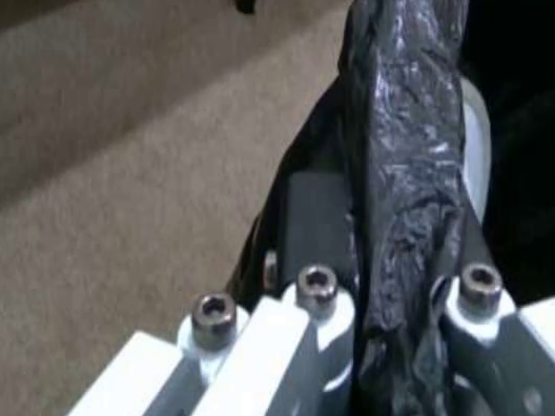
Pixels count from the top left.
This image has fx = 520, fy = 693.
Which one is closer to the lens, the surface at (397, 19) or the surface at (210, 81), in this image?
the surface at (397, 19)
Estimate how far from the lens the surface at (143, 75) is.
about 594 millimetres
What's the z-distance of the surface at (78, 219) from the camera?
about 491 millimetres
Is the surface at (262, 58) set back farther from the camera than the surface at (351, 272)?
yes
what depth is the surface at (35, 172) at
about 494 millimetres
